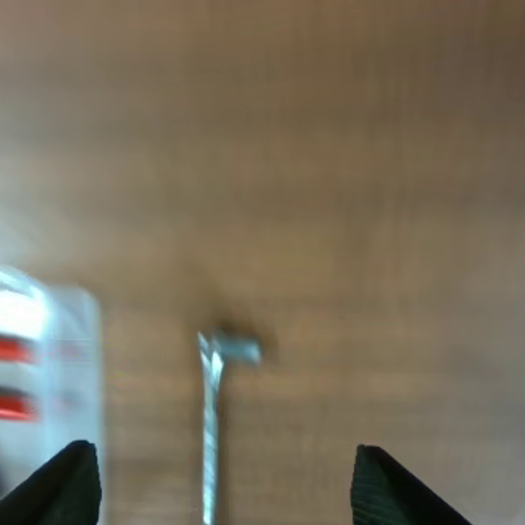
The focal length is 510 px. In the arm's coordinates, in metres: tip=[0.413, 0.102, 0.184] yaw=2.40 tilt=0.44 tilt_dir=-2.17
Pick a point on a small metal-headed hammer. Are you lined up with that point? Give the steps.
Small metal-headed hammer: at (223, 347)
Spot straight below the gripper: (247, 344)
Gap right in the picture ≈ -0.014 m
Gap up in the picture ≈ -0.002 m
Picture right, in the arm's axes = (cos(yaw), sin(yaw)) = (cos(2.40), sin(2.40)) = (-0.737, 0.675)
Picture up, in the arm's axes = (-sin(yaw), cos(yaw)) = (-0.675, -0.737)
Move = gap right · picture right + gap up · picture up = -0.014 · (-0.737, 0.675) + (-0.002) · (-0.675, -0.737) = (0.012, -0.008) m
Target = tip + move = (0.413, 0.102) + (0.012, -0.008) = (0.425, 0.094) m
Distance to move = √(0.012² + (-0.008)²) = 0.014 m
Lined up (within 0.02 m)? 0.014 < 0.02, so yes
